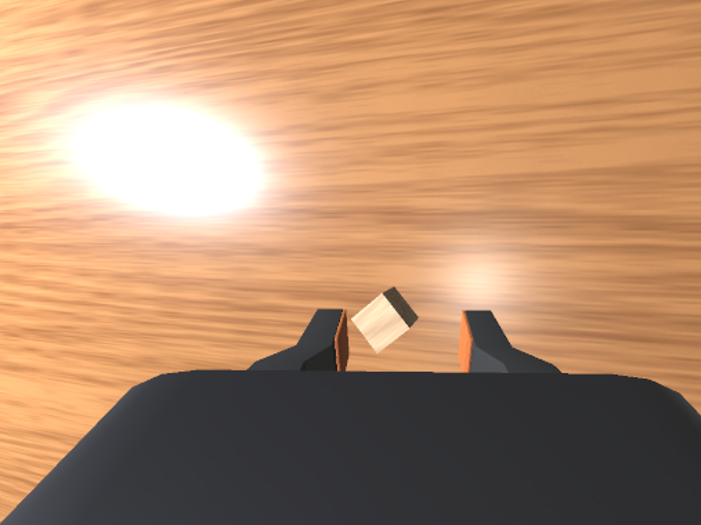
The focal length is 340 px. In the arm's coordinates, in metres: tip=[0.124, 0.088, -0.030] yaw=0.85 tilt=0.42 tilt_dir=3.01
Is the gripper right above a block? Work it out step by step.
Block: pixel (385, 319)
Spot straight below the gripper: (405, 330)
Error right in the picture: about -0.009 m
Error up in the picture: about 0.004 m
Picture right, in the arm's axes = (cos(yaw), sin(yaw)) = (cos(0.85), sin(0.85)) = (0.660, 0.751)
Picture up, in the arm's axes = (-sin(yaw), cos(yaw)) = (-0.751, 0.660)
Move = error right * picture right + error up * picture up = -0.009 * (0.660, 0.751) + 0.004 * (-0.751, 0.660) = (-0.009, -0.004) m
Target = tip + move = (0.124, 0.088) + (-0.009, -0.004) = (0.115, 0.084) m
Length of the move = sqrt((-0.009)^2 + (-0.004)^2) = 0.010 m
Lined up (within 0.02 m)? 0.010 < 0.02, so yes
